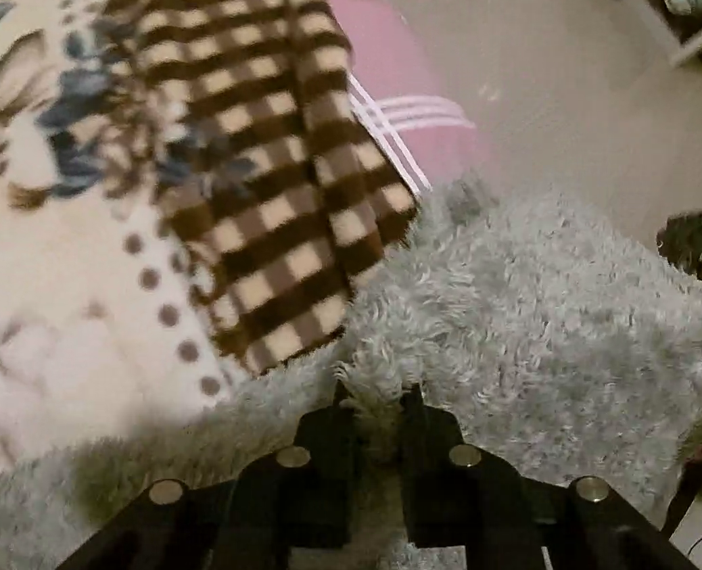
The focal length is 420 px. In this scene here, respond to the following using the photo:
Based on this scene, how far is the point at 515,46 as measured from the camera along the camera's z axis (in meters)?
0.948

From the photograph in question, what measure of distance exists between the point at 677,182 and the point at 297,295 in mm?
1482

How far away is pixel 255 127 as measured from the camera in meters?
0.215

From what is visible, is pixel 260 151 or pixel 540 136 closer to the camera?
pixel 260 151

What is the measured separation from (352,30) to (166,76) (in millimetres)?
136

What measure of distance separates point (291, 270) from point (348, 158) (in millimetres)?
64

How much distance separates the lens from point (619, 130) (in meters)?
1.004

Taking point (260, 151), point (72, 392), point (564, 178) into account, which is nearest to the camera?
point (72, 392)

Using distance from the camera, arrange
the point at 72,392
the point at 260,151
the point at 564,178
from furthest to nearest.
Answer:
the point at 564,178, the point at 260,151, the point at 72,392

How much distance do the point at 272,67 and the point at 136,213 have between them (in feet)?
0.390

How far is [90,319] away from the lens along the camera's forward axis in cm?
18.1

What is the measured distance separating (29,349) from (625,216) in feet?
4.006

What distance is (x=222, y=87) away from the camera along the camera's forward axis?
213mm

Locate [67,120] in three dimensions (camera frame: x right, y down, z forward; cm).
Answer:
(-16.9, -9.3, 18.6)

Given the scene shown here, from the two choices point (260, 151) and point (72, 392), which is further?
point (260, 151)

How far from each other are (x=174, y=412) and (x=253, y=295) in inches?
2.86

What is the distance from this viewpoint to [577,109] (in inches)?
37.80

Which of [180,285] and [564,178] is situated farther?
[564,178]

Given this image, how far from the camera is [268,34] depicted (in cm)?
22.6

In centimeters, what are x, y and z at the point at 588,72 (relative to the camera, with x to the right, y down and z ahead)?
(75.1, -66.9, 102.2)

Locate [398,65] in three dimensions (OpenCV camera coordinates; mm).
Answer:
(32, -156, 262)

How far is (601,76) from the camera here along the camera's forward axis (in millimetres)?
1041

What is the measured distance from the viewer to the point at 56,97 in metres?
0.184
